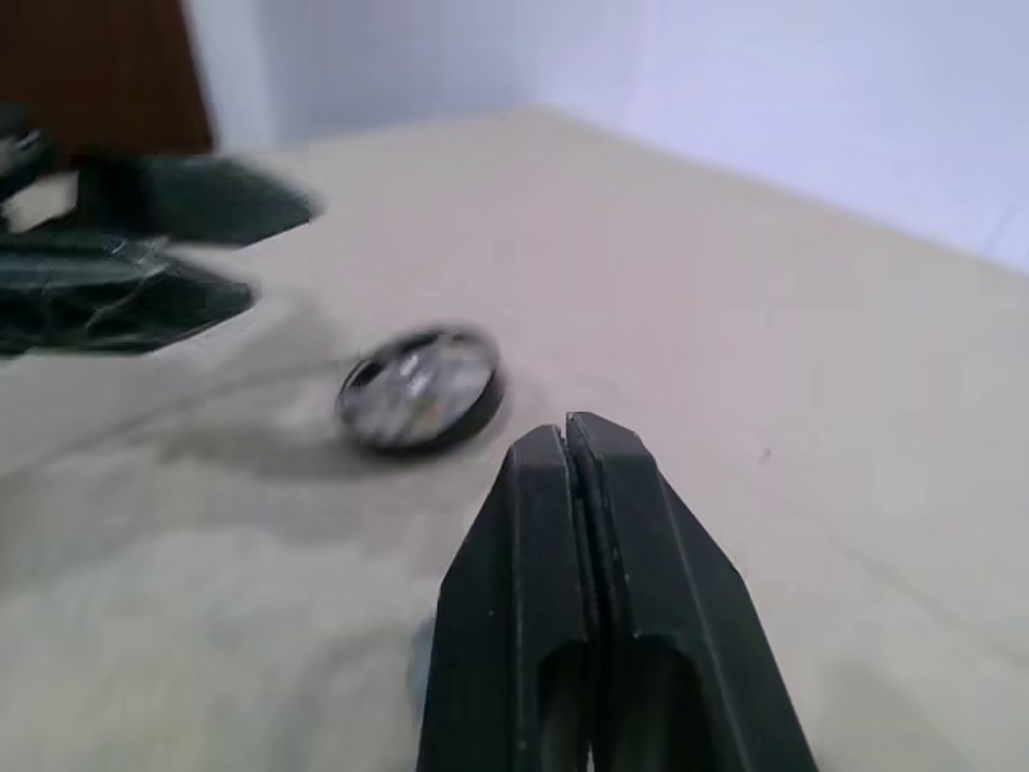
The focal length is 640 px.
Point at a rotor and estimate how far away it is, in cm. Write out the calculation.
Location: (422, 388)
Opposite edges: (339, 422), (498, 365)
Size in pixels = √((498 - 339)² + (422 - 365)²) = 169 px
Physical size ≈ 7.7 cm
Depth = focal length · physical size / size in pixels = 640 · 7.7 / 169 = 29.2 cm
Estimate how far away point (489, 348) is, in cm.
31.2
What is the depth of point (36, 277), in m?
0.148
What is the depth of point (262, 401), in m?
0.298
